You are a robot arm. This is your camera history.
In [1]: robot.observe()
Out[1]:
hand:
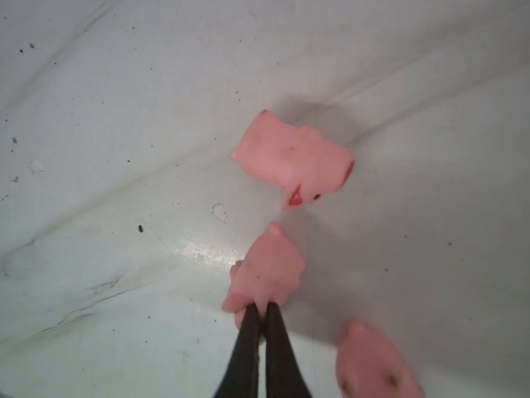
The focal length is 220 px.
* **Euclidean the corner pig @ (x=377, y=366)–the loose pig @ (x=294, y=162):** 8.1cm
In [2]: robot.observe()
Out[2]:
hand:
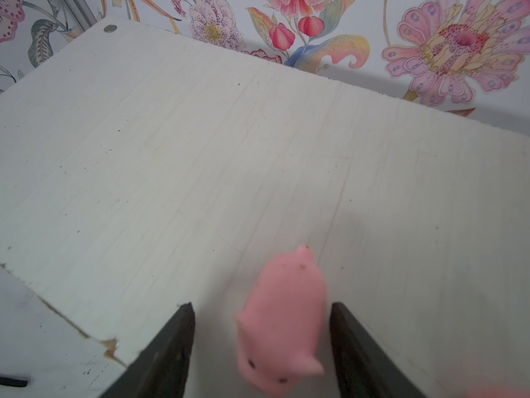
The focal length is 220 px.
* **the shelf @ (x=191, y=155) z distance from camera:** 14.0cm
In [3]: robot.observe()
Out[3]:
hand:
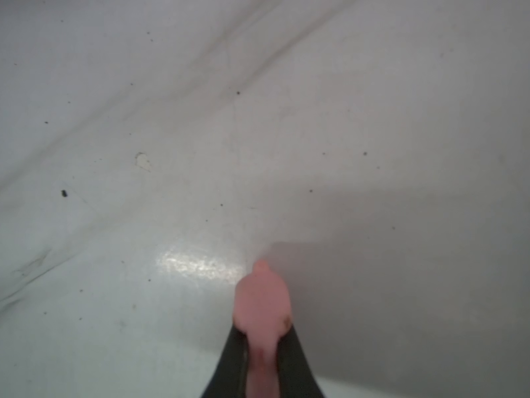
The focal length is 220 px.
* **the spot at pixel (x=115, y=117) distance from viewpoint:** 11.0cm
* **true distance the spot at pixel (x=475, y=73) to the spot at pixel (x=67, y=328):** 22.9cm
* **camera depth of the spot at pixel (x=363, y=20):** 8.8cm
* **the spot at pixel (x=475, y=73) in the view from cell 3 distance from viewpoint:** 8.4cm
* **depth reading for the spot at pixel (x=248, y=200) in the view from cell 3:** 10.3cm
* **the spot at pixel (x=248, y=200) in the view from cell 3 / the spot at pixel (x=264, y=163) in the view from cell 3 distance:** 1.8cm
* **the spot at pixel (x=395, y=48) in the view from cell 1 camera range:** 9.2cm
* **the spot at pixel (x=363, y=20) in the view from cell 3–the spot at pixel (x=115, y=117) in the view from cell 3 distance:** 12.2cm
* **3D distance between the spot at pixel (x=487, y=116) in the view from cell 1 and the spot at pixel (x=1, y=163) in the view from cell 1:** 28.5cm
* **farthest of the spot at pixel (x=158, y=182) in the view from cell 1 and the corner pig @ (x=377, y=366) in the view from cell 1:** The spot at pixel (x=158, y=182) in the view from cell 1
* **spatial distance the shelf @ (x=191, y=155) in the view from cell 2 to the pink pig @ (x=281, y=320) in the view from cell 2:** 10.3cm
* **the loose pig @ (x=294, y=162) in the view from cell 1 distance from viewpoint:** 7.9cm
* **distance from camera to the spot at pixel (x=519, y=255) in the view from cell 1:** 9.2cm
